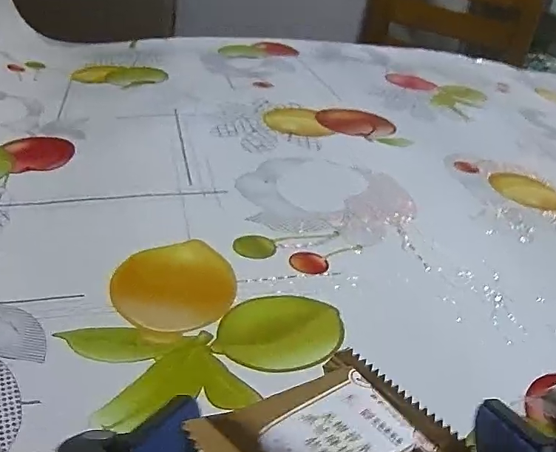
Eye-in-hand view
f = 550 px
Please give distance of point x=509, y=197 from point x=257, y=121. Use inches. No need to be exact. Approx. 7 in
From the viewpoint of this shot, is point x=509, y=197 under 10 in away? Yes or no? No
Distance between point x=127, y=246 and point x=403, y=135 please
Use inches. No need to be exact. Approx. 9 in
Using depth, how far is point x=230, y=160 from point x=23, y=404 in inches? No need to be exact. Approx. 8 in
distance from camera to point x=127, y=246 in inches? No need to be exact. Approx. 10 in
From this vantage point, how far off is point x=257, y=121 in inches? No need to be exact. Approx. 15 in
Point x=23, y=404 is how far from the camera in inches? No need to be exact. Approx. 6 in
